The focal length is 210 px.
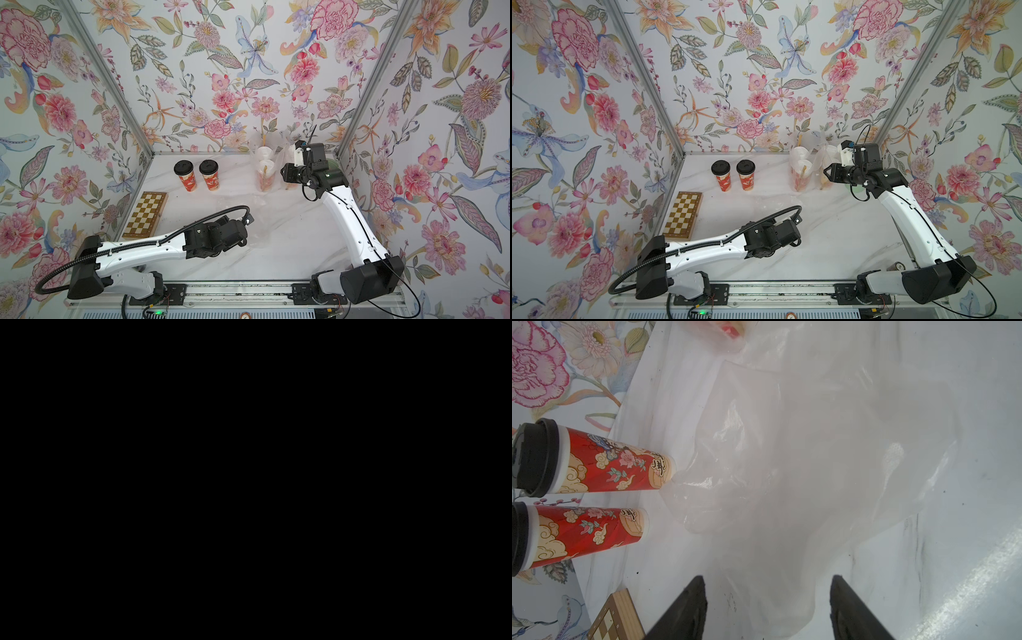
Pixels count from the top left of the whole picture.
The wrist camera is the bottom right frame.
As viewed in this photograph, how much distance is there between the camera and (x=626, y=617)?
39.1cm

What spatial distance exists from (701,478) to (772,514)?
0.141 m

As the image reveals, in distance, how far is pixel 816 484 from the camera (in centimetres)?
24.6

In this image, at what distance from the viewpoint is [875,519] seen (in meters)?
0.213

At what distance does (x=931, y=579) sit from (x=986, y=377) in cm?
17.4

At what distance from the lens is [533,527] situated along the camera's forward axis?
27.4 centimetres

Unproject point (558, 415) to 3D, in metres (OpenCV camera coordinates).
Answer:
(-0.478, -0.141, 0.470)

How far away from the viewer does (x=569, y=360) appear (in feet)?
1.413

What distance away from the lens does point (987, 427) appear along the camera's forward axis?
6.87 inches

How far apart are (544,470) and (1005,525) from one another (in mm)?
451

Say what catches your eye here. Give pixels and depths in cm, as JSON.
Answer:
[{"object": "white table", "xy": [987, 452], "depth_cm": 17.4}, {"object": "empty bag", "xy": [811, 467], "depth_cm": 25.0}]

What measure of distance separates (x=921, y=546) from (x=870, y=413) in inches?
5.25

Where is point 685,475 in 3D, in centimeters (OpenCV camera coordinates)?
(-14.3, -0.8, 36.1)

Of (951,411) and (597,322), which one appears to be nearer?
(951,411)

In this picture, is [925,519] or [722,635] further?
[722,635]

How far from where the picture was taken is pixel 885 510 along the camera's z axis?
0.209 metres

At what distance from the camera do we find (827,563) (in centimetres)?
23.5

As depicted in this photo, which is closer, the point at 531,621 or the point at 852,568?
the point at 852,568
